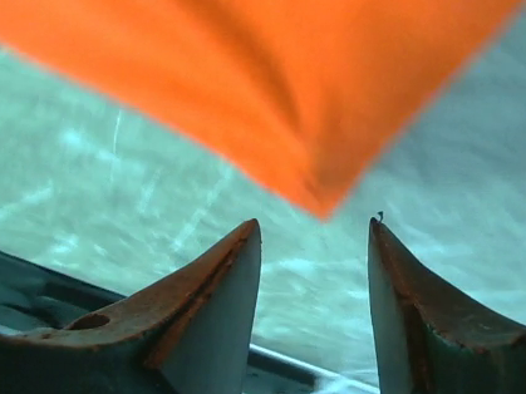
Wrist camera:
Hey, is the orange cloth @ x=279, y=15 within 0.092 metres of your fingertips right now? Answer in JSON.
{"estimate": true}
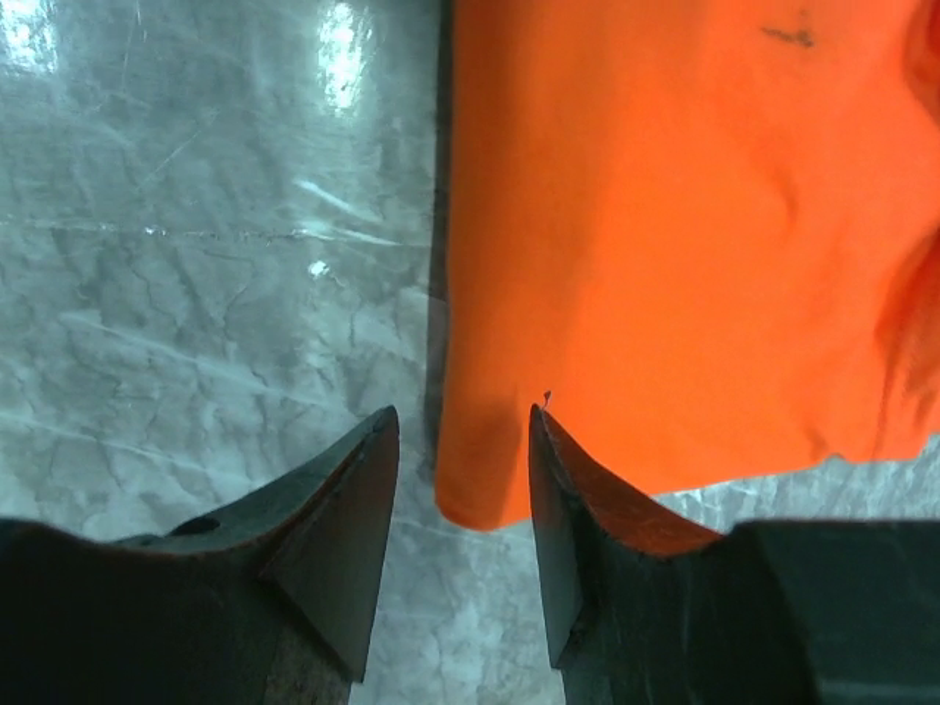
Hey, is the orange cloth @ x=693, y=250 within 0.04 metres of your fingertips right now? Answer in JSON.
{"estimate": false}
